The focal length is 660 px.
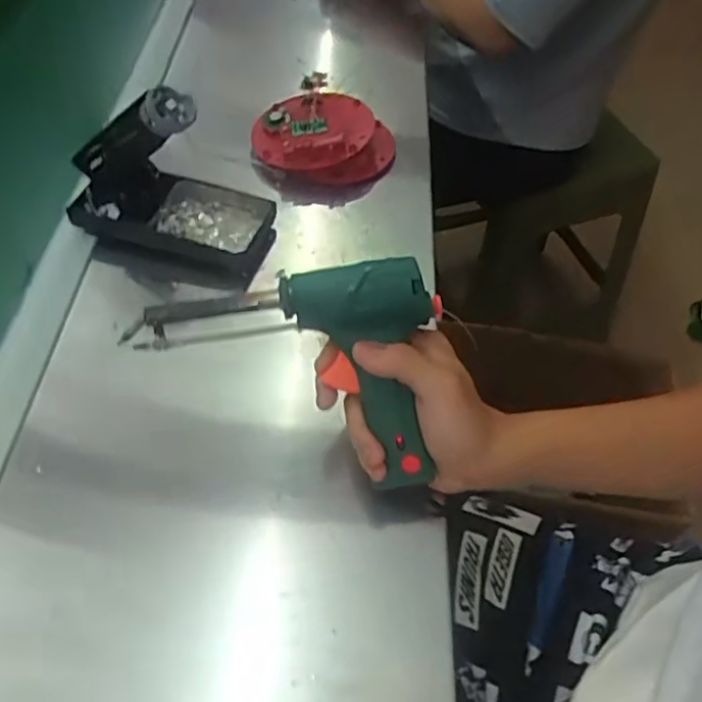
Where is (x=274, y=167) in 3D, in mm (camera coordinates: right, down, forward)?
(-75, -180, 647)

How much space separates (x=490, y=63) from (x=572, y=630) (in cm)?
79.0

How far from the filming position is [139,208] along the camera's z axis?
0.592m

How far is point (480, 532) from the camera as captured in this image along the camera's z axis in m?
0.572

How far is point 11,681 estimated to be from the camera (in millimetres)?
378

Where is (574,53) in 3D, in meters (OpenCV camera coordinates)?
(0.332, -0.441, 0.975)

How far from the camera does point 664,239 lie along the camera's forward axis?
179.3 cm

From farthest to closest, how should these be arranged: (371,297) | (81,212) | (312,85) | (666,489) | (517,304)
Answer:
(517,304)
(312,85)
(81,212)
(666,489)
(371,297)

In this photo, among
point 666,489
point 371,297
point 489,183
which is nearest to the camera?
point 371,297

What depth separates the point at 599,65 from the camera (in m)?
1.002

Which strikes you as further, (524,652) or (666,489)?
(524,652)

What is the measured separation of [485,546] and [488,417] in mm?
195

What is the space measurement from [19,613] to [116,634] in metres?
0.060

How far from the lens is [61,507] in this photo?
44.9cm

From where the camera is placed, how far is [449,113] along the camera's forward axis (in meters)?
0.947

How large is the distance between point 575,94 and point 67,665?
0.994 metres

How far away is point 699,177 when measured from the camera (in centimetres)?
174.9

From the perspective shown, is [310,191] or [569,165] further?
[569,165]

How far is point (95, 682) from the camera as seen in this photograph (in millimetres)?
396

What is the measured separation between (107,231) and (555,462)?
1.372 feet

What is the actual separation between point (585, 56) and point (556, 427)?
76.7 cm

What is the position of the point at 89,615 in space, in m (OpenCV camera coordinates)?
(-0.164, 0.166, 0.412)

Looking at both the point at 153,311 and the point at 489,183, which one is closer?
the point at 153,311
